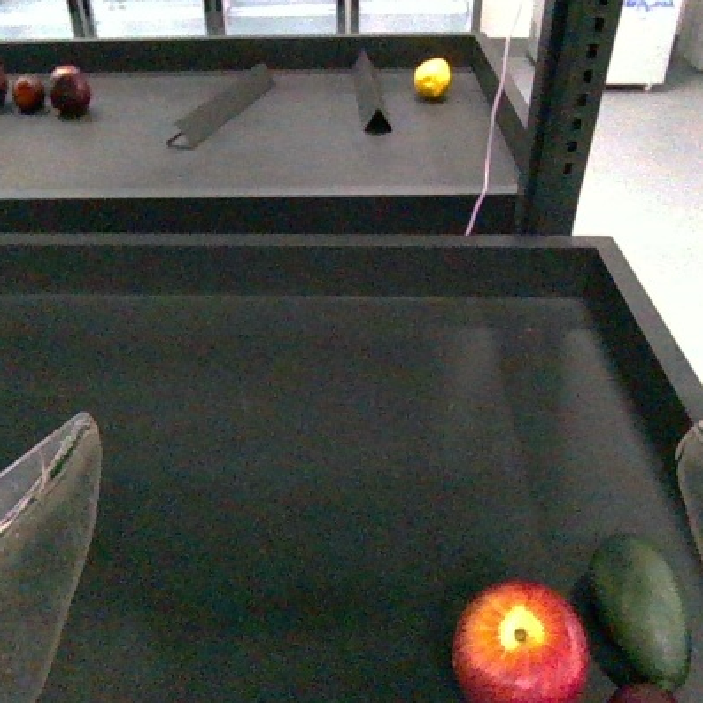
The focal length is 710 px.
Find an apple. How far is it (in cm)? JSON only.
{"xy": [523, 641], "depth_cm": 40.7}
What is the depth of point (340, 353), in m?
0.727
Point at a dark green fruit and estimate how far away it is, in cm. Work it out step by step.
Location: (638, 608)
Edges: (610, 635), (681, 587)
Apparent size = sqrt((681 - 610)**2 + (635 - 587)**2) = 86 px
Actual size ~ 5.5 cm
Distance = focal length * actual size / apparent size = 710 * 5.5 / 86 = 45.4 cm
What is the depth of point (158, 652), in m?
0.467
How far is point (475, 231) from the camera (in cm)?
87.3
